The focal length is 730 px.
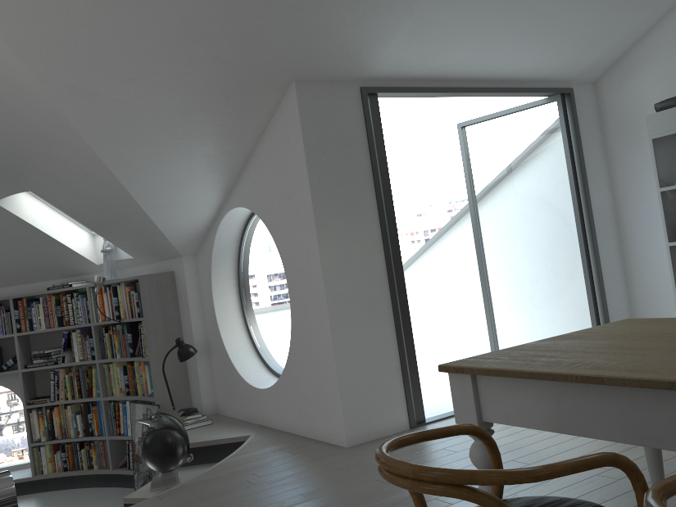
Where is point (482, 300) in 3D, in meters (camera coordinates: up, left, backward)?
(-0.52, -1.60, -8.13)

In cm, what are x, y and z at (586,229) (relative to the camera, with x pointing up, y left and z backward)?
(20, -211, -624)

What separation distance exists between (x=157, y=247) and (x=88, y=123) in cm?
231

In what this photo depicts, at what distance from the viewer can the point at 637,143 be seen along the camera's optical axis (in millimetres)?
6130

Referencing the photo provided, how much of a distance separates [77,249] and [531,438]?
496 cm

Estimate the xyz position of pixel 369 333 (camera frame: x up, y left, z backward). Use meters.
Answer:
(-0.54, -0.22, -4.95)

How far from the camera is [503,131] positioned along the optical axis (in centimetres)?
3763

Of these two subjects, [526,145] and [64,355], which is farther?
[526,145]

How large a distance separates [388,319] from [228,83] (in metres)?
1.91

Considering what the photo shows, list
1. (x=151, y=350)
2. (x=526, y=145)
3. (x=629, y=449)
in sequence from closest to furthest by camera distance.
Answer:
(x=629, y=449) < (x=151, y=350) < (x=526, y=145)

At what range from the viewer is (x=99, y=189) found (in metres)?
5.55

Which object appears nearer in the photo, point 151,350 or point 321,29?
point 321,29

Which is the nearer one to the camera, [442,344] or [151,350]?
[151,350]

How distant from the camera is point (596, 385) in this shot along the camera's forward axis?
2.00m

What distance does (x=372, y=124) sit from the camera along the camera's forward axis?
5.15 meters

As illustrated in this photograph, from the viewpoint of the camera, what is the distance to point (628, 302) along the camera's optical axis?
636 cm

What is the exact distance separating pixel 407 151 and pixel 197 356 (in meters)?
15.1

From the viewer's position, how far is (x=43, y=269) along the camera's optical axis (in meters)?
7.63

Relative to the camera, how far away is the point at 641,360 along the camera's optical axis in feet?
6.74

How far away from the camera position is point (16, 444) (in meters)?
29.5

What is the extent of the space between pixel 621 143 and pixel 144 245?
14.2 ft

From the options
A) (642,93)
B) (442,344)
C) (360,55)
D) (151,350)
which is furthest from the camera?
(442,344)

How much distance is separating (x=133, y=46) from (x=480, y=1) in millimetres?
2261
